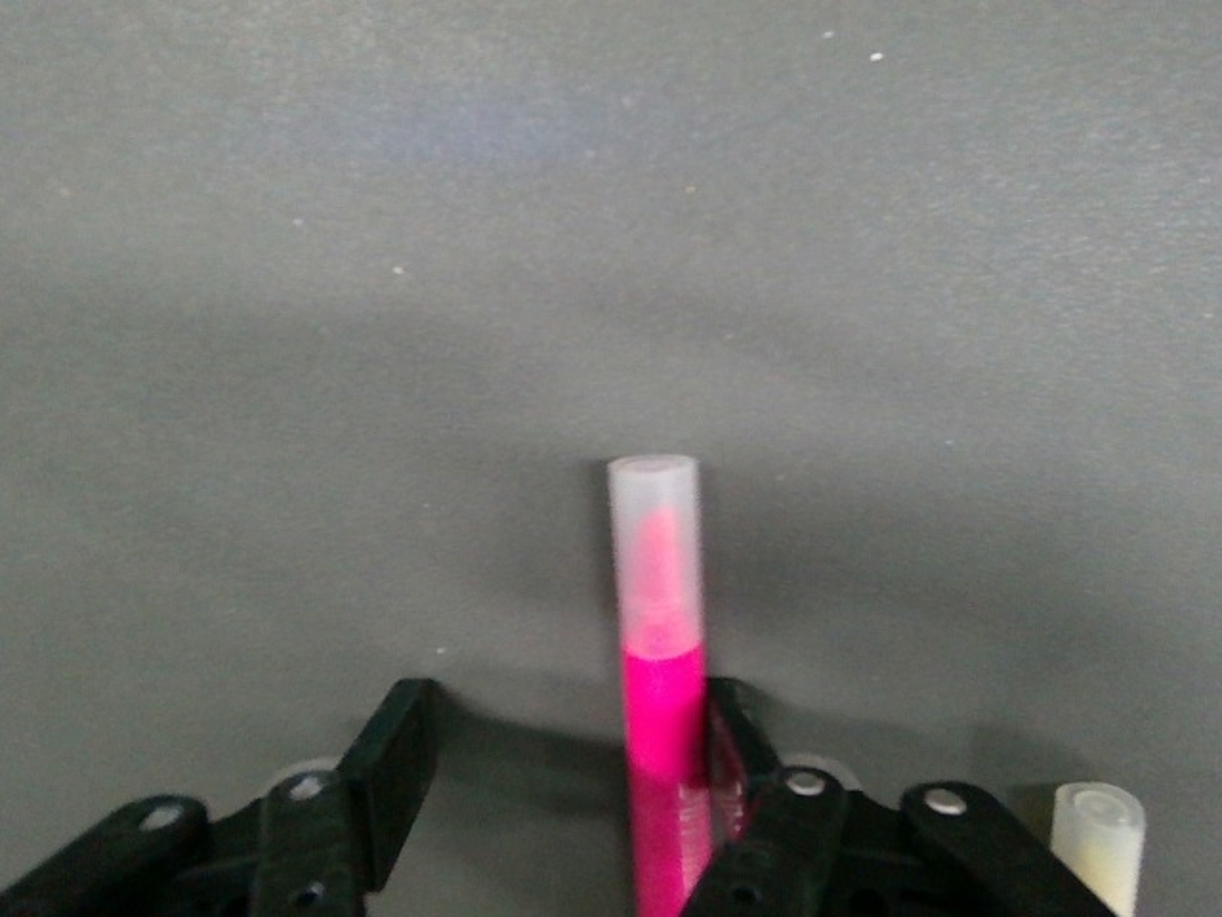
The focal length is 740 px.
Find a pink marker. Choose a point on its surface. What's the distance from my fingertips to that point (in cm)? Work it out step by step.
Where the fingertips would meet: pixel (570, 746), depth ≈ 16.4 cm
Pink marker: pixel (655, 495), depth ≈ 12.7 cm
Forward = object depth - fingertip depth = 12.7 - 16.4 = -3.7 cm
Right of the fingertips ≈ 1.7 cm
Down from the fingertips ≈ -5.7 cm
Distance = sqrt(forward^2 + right^2 + down^2) = sqrt((-3.7)^2 + 1.7^2 + (-5.7)^2) = 7.0 cm
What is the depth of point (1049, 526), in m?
0.14
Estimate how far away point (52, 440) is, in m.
0.14
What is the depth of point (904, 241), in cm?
12.6
